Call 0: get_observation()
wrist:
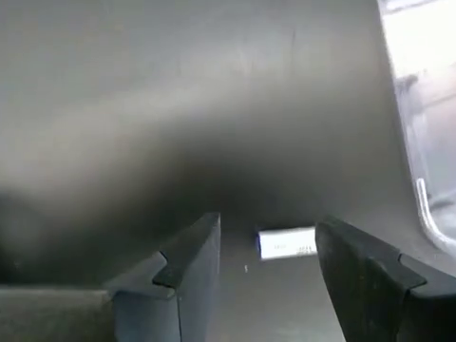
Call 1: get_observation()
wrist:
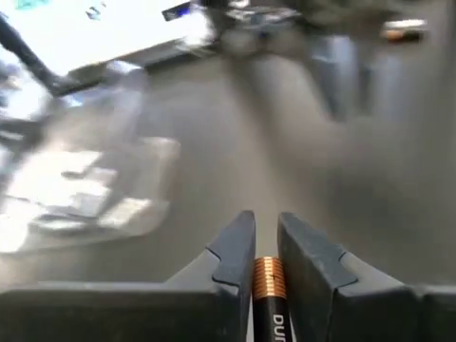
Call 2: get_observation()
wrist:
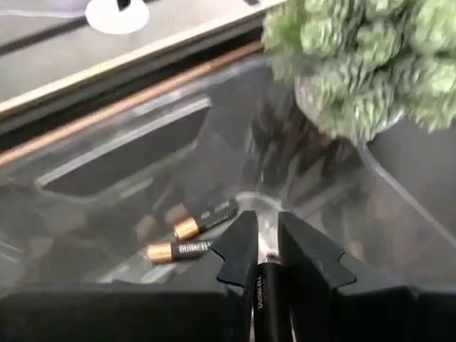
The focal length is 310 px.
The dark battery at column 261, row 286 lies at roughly 8.1 centimetres from the camera.
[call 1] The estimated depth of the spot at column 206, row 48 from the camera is 53.5 centimetres.
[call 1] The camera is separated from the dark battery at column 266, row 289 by 8.4 centimetres.
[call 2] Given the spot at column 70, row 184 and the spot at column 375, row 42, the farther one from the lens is the spot at column 70, row 184.
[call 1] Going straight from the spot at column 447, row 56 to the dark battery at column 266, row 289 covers 36.3 centimetres.
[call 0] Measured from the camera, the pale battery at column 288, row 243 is 13.9 centimetres away.
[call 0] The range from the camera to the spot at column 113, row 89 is 12.6 centimetres.
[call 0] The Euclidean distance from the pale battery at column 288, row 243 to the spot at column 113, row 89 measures 10.0 centimetres.
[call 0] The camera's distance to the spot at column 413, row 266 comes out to 6.5 centimetres.
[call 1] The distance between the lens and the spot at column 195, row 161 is 35.5 centimetres.
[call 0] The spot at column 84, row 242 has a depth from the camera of 13.2 centimetres.
